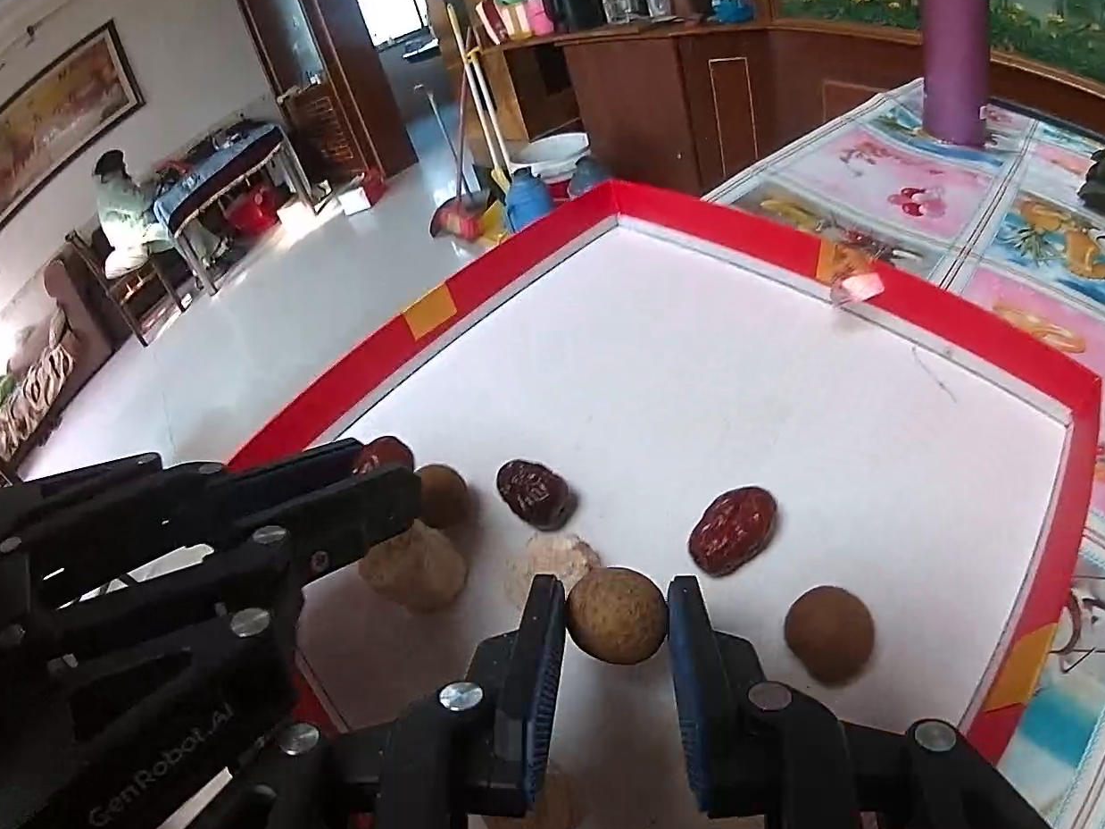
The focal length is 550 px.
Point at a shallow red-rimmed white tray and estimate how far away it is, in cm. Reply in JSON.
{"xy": [658, 346], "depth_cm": 22.5}
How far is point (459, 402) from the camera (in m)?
0.223
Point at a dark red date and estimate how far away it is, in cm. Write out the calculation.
Location: (733, 531)
Endpoints: (709, 505), (757, 553)
Apparent size = √((757 − 709)² + (553 − 505)²) = 68 px
Real size ≈ 2.0 cm
Depth = focal length × real size ÷ apparent size = 550 × 2.0 ÷ 68 = 16.2 cm
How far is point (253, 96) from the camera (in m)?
3.131
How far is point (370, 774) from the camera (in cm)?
6.4
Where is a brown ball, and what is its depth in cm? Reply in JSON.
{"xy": [826, 624], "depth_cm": 12.3}
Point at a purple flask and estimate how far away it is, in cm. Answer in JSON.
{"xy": [956, 116], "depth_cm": 34.1}
